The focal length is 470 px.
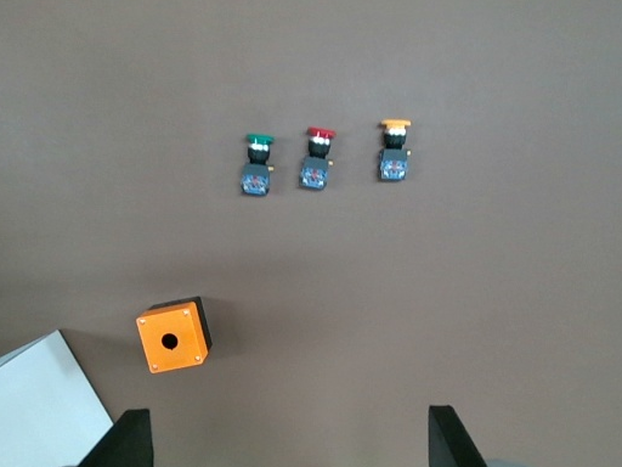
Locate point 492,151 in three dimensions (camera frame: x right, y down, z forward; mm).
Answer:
(249, -112, 640)

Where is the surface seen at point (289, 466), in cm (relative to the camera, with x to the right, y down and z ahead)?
(-3.2, 35.6, 71.0)

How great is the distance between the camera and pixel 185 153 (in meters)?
0.645

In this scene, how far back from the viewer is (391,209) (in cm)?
65.3

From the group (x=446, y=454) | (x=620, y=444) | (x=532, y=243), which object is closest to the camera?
(x=446, y=454)

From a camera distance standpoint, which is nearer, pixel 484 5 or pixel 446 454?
pixel 446 454

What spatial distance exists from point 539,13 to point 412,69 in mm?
181

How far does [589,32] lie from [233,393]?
703 millimetres

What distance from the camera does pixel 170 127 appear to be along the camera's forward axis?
2.099 ft

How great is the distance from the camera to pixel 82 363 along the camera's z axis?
2.250 feet

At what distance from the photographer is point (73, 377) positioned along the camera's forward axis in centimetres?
65.6

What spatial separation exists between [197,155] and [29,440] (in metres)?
0.396

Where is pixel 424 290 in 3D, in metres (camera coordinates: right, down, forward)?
(0.163, 0.081, 0.669)

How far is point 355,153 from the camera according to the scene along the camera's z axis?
2.111 ft

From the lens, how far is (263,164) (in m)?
0.627

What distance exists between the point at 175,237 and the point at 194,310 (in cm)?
10.8

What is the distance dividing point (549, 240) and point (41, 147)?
716mm

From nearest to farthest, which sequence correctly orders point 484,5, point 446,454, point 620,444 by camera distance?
1. point 446,454
2. point 484,5
3. point 620,444

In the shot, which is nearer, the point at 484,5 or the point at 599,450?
the point at 484,5

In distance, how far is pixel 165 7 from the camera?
61.7cm

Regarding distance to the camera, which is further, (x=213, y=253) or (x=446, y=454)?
(x=213, y=253)

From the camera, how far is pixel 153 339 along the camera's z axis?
61.7cm

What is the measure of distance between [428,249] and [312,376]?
9.83 inches
